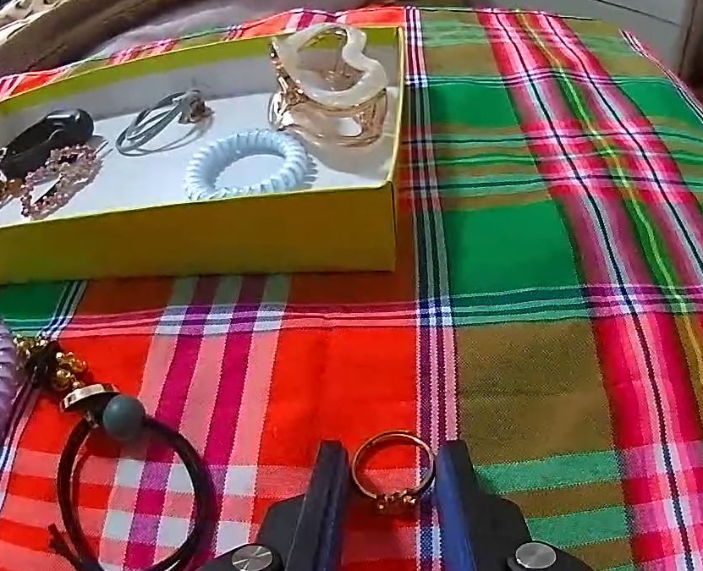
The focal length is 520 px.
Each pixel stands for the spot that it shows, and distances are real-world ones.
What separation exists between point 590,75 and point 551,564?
0.276m

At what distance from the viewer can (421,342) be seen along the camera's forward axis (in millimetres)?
149

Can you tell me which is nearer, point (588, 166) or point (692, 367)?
point (692, 367)

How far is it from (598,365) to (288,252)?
0.333 ft

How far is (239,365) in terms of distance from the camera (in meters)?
0.151

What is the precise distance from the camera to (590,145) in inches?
8.25

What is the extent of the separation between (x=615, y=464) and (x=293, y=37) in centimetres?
22.8

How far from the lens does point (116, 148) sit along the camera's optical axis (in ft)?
0.832

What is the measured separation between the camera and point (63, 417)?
143 mm

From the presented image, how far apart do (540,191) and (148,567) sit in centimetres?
18.3

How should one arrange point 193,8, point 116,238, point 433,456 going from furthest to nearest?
point 193,8
point 116,238
point 433,456

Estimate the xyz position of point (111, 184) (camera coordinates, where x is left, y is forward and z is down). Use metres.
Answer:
(0.115, 0.228, -0.050)

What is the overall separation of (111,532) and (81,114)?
0.232m

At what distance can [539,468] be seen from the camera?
4.69 inches

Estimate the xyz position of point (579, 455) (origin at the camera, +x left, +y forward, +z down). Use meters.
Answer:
(-0.058, 0.119, 0.043)

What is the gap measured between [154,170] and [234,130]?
0.044 m

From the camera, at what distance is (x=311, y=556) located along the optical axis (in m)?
0.077

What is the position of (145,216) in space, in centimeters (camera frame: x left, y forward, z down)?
(6.6, 15.7, -2.3)

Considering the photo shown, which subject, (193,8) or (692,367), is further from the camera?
(193,8)

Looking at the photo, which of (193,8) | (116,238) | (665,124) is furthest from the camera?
(193,8)

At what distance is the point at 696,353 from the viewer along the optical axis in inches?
5.28

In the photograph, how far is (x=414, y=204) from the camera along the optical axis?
194 millimetres

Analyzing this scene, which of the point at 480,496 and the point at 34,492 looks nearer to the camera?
the point at 480,496
